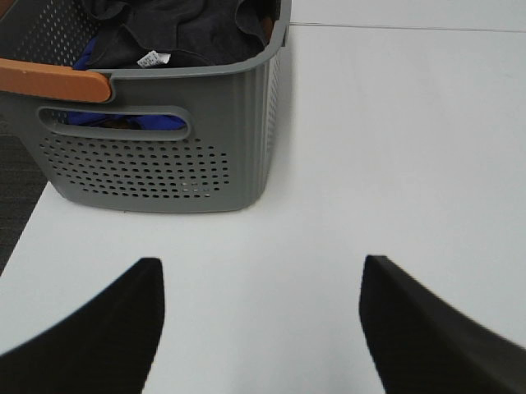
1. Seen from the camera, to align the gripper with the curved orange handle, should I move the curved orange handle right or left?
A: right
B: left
A
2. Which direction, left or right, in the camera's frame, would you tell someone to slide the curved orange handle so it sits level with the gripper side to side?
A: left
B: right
B
